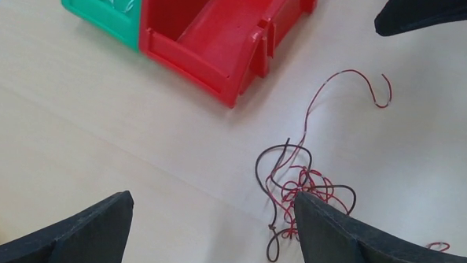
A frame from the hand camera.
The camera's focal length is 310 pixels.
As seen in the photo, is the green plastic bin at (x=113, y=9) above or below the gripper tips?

Above.

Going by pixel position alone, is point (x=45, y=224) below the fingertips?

Yes.

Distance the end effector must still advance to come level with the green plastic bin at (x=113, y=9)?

23.9 cm.

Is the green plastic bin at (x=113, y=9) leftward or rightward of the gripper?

Left.

